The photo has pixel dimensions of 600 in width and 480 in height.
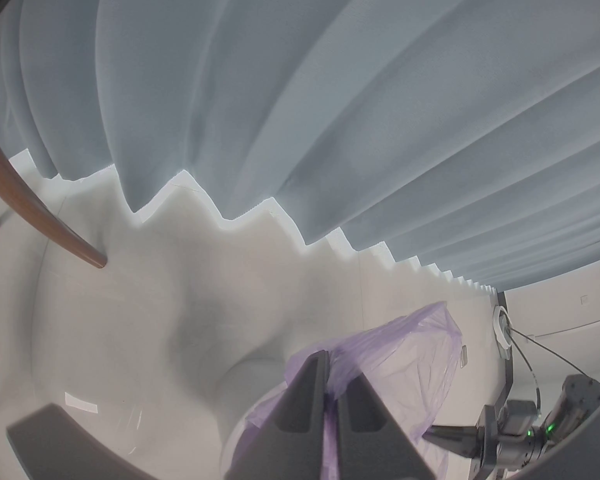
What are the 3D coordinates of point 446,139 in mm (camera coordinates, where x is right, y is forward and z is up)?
(186, 203, 134)

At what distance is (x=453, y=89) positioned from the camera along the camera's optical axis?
0.520 feet

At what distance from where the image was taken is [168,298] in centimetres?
34.7

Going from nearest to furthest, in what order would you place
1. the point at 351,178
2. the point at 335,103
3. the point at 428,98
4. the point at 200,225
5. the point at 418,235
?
the point at 428,98
the point at 335,103
the point at 351,178
the point at 200,225
the point at 418,235

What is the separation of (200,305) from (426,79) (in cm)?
51.3

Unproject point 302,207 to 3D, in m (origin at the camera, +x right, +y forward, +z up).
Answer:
(0.005, 0.446, 0.073)

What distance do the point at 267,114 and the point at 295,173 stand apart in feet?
0.629

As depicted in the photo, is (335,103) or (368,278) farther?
(368,278)

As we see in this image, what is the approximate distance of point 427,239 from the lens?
53.2cm

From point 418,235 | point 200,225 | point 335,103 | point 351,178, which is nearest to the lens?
point 335,103

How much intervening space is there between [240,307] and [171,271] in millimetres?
161

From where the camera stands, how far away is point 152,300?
0.330 meters

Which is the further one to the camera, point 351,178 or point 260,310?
point 260,310

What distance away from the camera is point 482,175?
0.264 metres

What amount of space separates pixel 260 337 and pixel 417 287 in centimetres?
68.1

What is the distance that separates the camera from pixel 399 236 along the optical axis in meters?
0.595

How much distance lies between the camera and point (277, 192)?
473mm

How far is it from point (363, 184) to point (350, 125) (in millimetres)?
99

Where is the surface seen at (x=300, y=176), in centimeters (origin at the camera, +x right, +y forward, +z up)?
(-0.1, 40.3, 12.9)

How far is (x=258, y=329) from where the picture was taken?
41.7 centimetres

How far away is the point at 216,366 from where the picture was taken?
1.121 ft

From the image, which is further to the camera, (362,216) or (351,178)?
(362,216)

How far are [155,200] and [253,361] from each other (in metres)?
0.401
